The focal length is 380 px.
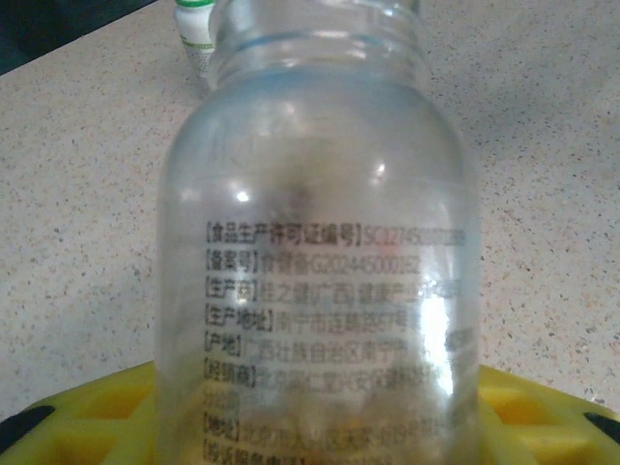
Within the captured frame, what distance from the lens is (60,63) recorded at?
0.424m

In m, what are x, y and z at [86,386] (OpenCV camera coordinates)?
(-0.042, 0.029, 0.071)

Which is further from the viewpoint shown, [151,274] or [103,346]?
[151,274]

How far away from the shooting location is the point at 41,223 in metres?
0.290

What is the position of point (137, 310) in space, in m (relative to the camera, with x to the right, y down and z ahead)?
(-0.111, 0.050, 0.241)

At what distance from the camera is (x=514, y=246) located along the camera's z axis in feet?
0.784

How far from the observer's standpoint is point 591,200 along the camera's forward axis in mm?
253

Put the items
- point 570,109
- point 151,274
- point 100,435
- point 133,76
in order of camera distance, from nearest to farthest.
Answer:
1. point 100,435
2. point 151,274
3. point 570,109
4. point 133,76

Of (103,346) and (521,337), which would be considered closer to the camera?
(521,337)

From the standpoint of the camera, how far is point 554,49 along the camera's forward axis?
0.350 m

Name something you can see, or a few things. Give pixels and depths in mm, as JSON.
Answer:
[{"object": "bottle", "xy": [315, 242], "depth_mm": 46}]

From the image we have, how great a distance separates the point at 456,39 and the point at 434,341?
40.6 cm

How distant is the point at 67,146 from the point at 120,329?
0.661 ft

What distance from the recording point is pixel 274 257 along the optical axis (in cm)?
4.5

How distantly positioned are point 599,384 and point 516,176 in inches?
5.59

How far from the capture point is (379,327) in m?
0.047

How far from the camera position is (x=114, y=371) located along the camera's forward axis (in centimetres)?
22.0

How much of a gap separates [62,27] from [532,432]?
0.569 meters
